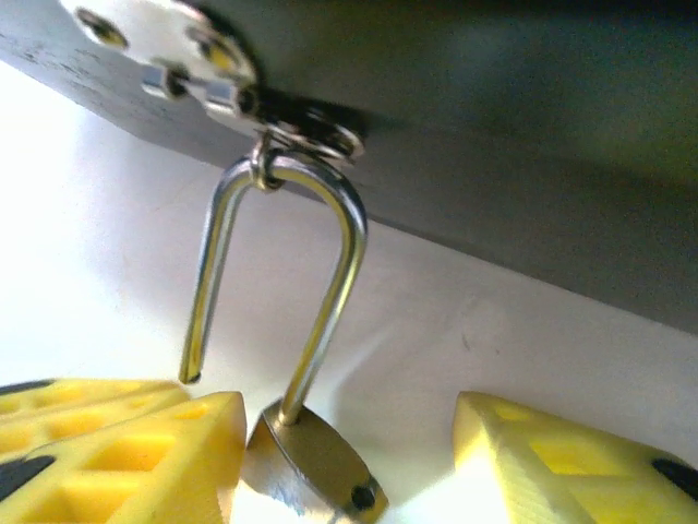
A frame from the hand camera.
Prompt: Find the depth of the spot at pixel (636, 269).
Response: 2.5 inches.

Prompt: I want to know how far the spot at pixel (98, 377) is from the camera.
Response: 5.6 inches.

Prompt: How much larger is the depth of the spot at pixel (41, 311) than that of the spot at pixel (80, 445)?
Response: 3.6 inches.

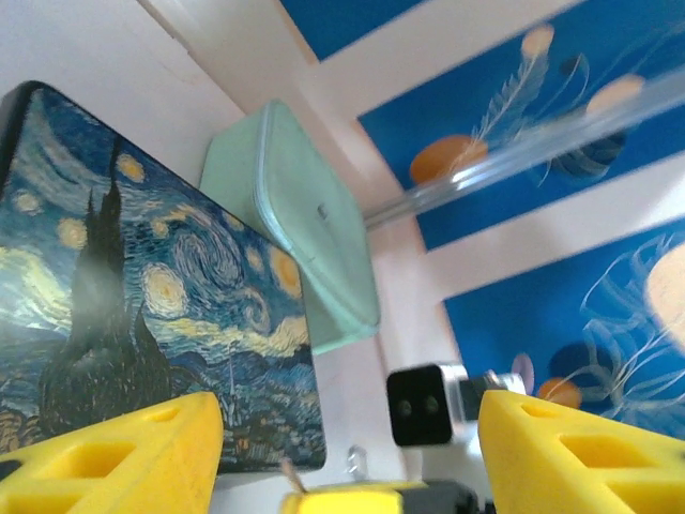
Prompt: Find the depth of the spot at pixel (505, 39).
Response: 25.6 inches.

Prompt: I want to know how far the spot at pixel (292, 217) is from the camera.
Response: 15.9 inches.

